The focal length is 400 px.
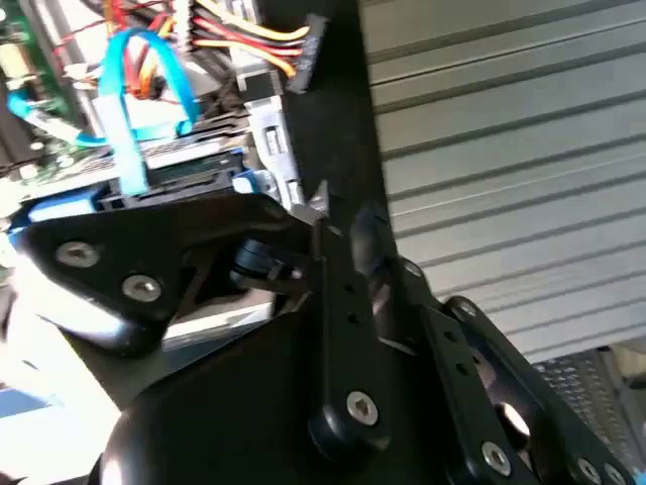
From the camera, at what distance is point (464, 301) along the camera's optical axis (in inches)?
4.86

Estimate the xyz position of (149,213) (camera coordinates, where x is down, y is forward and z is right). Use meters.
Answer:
(-0.006, 0.090, -0.039)

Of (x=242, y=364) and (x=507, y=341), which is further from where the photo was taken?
(x=507, y=341)

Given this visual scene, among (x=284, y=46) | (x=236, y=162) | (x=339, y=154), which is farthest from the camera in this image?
(x=236, y=162)

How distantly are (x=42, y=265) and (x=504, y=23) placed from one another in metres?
0.36

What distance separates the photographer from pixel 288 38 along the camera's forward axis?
13.5 cm

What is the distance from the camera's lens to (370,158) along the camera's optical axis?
0.541ft

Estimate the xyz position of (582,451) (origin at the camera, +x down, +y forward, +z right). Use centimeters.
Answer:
(4.4, 8.2, 5.5)

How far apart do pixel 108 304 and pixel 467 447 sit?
6.5 centimetres

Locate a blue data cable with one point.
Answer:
[132, 112]

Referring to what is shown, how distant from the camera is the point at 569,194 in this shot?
388 millimetres

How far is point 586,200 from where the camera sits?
1.291ft

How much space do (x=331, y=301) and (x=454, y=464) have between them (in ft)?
0.12

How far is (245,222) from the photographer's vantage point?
105mm

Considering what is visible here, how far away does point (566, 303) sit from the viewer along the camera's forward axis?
0.45 meters

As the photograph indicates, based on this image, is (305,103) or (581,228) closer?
(305,103)

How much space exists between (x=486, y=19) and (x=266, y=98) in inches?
9.64

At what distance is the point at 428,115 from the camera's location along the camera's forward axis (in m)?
0.34
